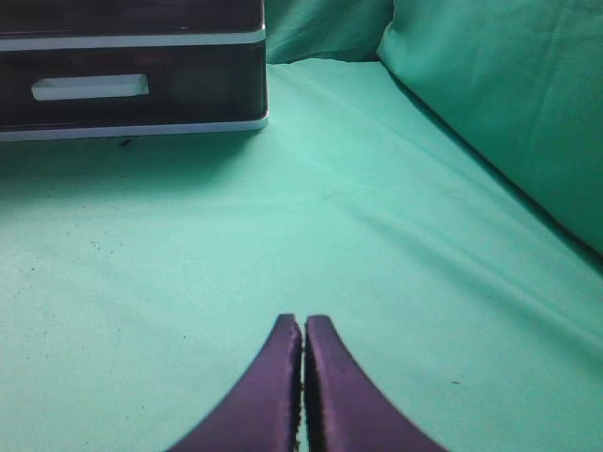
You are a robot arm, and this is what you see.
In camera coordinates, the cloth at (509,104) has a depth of 15 inches.
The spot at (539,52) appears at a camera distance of 13 inches.
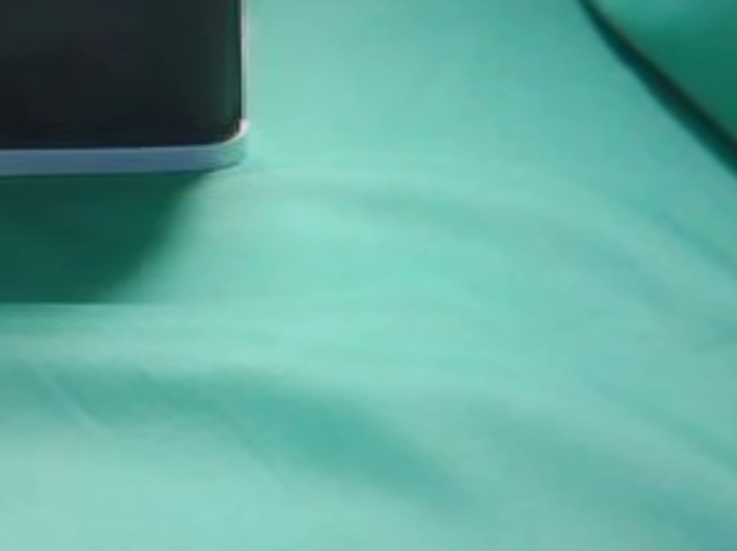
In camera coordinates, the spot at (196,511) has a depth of 13 inches.
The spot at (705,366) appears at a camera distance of 15 inches.
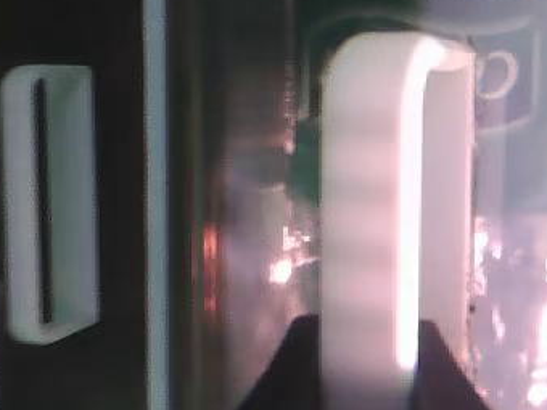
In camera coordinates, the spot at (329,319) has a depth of 4 inches.
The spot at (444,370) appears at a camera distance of 4 inches.
